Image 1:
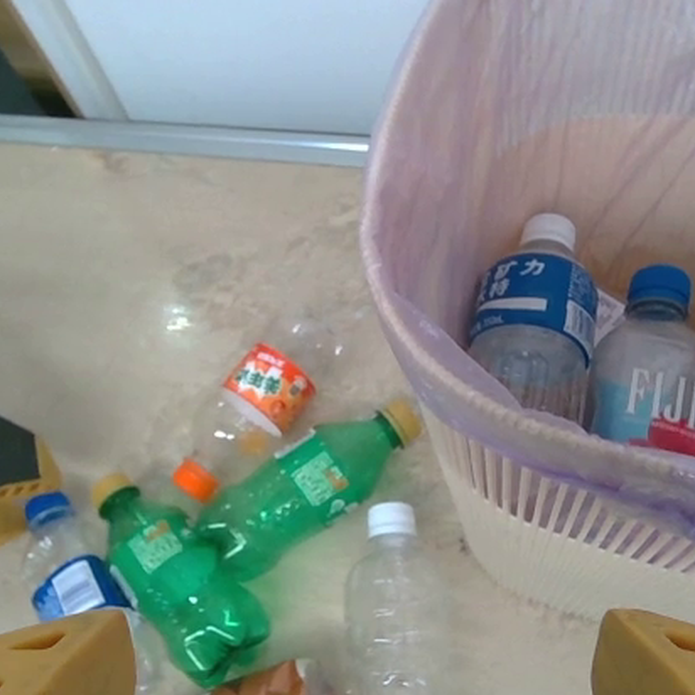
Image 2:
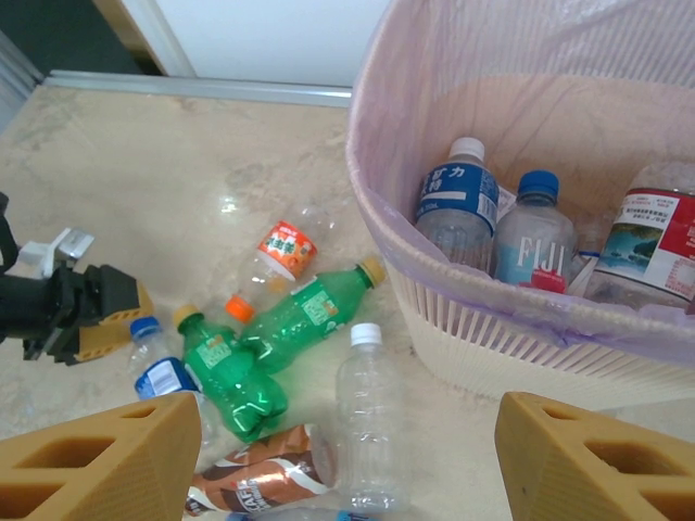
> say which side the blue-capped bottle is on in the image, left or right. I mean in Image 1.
left
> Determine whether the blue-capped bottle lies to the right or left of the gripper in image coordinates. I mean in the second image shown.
left
